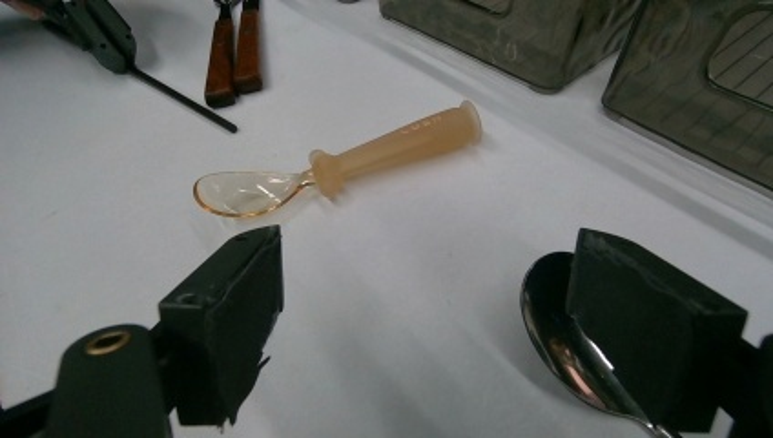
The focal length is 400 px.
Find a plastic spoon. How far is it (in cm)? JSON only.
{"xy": [234, 194], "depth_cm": 18.5}
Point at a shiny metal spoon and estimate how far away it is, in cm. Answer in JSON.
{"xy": [575, 360], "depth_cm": 11.0}
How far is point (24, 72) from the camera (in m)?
0.278
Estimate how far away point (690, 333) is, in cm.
6.1
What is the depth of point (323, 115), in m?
0.217
